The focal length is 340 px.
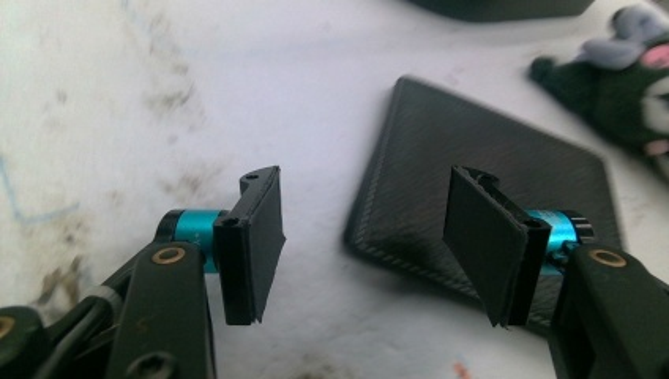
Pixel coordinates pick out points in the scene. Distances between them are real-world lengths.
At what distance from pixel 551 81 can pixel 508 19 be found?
7.4 cm

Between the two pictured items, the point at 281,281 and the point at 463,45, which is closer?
the point at 281,281

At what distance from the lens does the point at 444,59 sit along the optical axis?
8.13 inches

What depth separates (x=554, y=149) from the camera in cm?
18.0

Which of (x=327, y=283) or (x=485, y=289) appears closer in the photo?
(x=485, y=289)

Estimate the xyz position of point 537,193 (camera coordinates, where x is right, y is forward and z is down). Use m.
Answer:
(0.094, 0.159, 0.002)

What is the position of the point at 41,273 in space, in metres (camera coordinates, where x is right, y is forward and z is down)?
(-0.077, 0.089, 0.022)

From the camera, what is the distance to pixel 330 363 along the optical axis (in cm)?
9.9

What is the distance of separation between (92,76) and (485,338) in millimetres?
169

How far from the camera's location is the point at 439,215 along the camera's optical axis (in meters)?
0.136

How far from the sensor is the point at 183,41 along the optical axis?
0.482 feet

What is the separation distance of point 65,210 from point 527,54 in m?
0.283

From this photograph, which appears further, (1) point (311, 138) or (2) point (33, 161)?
(1) point (311, 138)

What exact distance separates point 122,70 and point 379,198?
110 mm

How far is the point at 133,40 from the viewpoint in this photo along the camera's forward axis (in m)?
0.139

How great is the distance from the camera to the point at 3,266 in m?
0.087

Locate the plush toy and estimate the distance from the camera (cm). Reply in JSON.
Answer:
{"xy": [624, 87], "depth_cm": 19.4}

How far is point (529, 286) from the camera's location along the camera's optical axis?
0.070 meters
